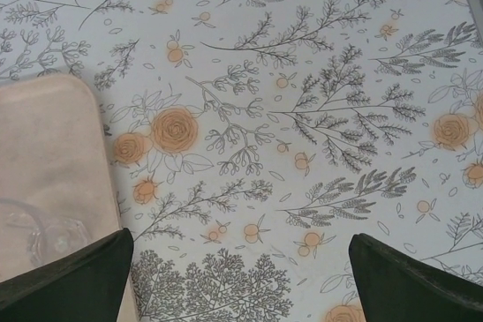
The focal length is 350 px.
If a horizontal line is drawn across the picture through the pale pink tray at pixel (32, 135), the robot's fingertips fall below it.
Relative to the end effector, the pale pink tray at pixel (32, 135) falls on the left.
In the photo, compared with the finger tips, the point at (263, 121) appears higher.
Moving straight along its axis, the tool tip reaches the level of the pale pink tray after 0.144 meters.
